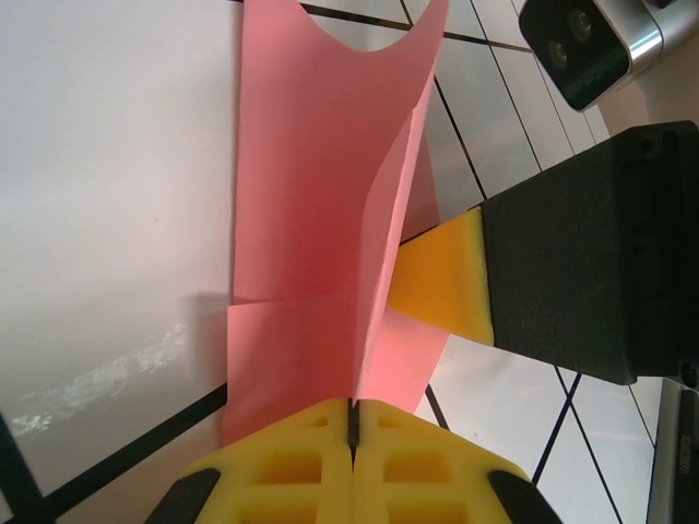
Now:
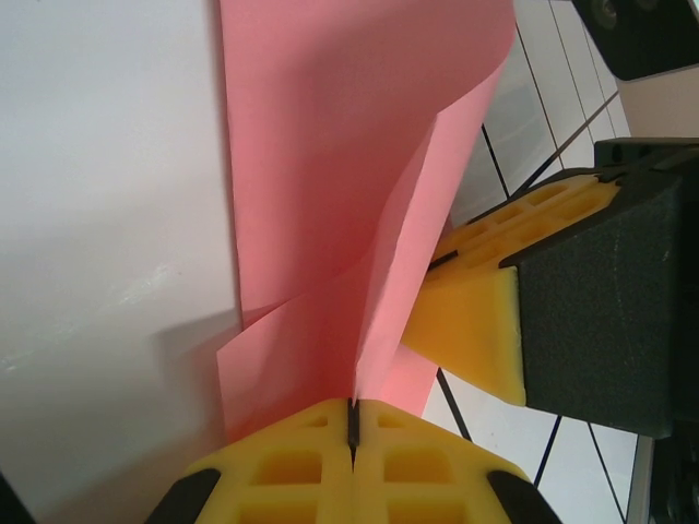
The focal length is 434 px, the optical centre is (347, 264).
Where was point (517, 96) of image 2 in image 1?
[500, 128]
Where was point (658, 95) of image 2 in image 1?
hidden
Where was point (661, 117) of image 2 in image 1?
hidden
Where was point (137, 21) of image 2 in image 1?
[136, 18]
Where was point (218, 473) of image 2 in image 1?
on the gripper
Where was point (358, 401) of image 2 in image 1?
on the gripper
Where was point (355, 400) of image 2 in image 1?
on the gripper
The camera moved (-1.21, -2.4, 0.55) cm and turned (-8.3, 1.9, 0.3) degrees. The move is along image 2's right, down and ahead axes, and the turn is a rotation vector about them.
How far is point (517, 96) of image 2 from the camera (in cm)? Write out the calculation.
Same point in image 1: (500, 128)
Lens distortion: small
With the camera's turn undone = (500, 128) rotated by (8.3, -1.9, -0.3) degrees = (491, 56)
Disparity in y = 56 - 96 = -40 px
Pixels from centre = 56 - 264 = -208 px
Depth = (focal length * move down - pixels from centre * move ahead) / disparity = (434 * (-2.4) - (-208) * 0.55) / (-40) = (-1041.6 - (-114.4)) / (-40) = -927.2 / (-40) = 23.2 cm
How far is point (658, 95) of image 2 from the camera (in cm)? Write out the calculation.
Same point in image 1: hidden, so can't triangulate
Depth ~ 50.3 cm
